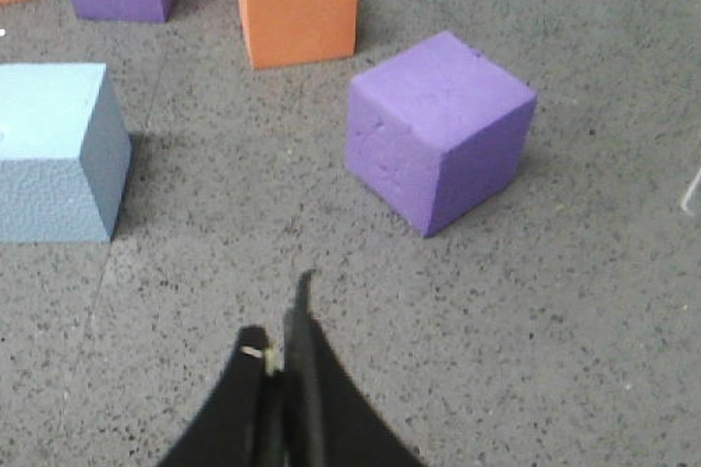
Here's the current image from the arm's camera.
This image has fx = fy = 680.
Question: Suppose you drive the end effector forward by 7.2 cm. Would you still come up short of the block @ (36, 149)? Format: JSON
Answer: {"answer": true}

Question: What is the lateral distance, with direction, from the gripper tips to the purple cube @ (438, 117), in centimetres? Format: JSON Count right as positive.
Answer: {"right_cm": 6.6}

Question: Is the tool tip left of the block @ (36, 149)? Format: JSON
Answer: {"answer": false}

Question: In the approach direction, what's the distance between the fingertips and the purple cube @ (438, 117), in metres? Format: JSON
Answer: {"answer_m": 0.180}

